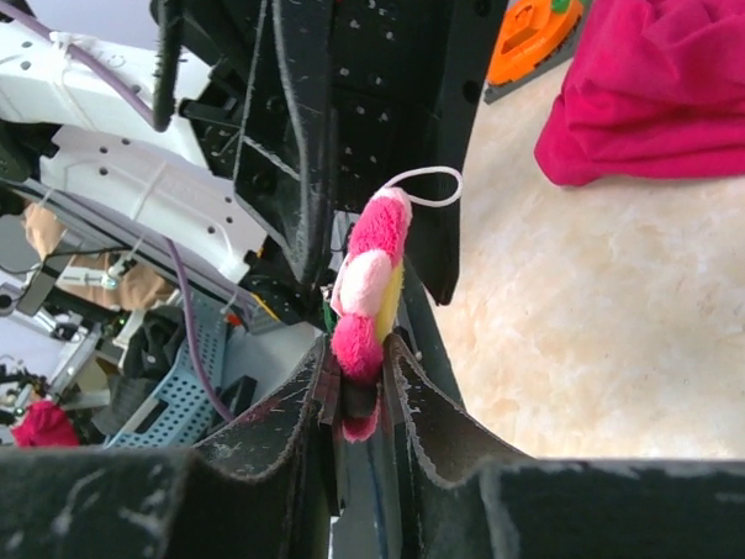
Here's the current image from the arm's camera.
For alignment with the garment at x=733, y=77, is a left correction of the hand required?
Options: No | Yes
=> No
How far away along the pointing direction is the garment at x=733, y=77 from the gripper fingertips?
Options: 19.1 cm | 34.3 cm
=> 19.1 cm
